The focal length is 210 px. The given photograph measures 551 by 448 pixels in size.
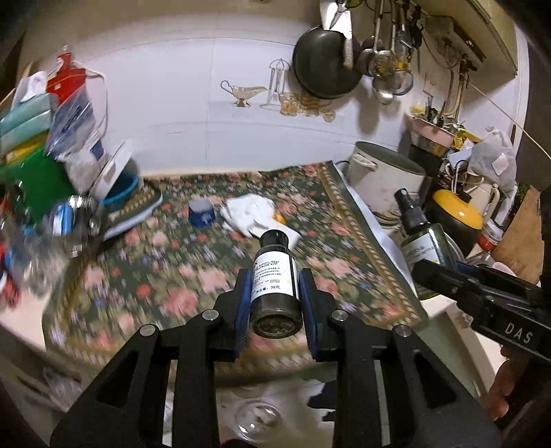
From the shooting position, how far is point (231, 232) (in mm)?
475

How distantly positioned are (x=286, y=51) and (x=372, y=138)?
433 millimetres

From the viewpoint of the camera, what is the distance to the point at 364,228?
54.4 centimetres

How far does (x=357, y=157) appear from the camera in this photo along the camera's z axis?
1.729ft

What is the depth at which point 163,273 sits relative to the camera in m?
0.350

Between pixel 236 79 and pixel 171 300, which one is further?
pixel 236 79

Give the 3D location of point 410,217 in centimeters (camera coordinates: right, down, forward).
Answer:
(10.6, -0.4, 14.3)

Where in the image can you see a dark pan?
[324,64]

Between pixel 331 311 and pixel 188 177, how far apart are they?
2.060 ft

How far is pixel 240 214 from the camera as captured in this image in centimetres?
45.9

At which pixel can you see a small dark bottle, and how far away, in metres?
[274, 289], 0.101 metres

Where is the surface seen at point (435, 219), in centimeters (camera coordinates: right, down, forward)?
(51.4, -0.9, 54.0)

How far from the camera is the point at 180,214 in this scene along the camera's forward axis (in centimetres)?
50.3

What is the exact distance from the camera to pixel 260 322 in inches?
3.70

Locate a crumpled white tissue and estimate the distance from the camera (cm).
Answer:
[250,215], 45.5 cm

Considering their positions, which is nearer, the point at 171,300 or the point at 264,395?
the point at 264,395

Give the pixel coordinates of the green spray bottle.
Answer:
(422, 245)

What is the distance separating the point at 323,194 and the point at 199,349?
60.4 cm

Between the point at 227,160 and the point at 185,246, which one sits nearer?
the point at 185,246

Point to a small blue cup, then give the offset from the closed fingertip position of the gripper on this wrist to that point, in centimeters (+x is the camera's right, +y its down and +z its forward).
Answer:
(201, 214), offset (-16.8, -5.4, 33.1)

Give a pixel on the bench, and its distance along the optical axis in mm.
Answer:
[444,307], 353 mm

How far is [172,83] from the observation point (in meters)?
0.439

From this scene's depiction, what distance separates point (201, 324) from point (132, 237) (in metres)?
0.451
